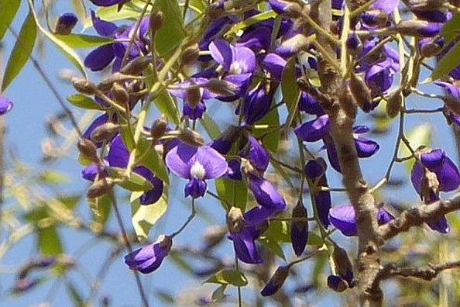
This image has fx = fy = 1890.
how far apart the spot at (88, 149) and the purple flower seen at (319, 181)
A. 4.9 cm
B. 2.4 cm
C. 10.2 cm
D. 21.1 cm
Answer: C
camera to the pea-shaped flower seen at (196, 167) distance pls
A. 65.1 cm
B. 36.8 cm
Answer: A
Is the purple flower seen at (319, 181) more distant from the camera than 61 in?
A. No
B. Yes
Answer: A
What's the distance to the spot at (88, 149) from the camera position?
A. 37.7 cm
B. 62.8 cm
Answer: B
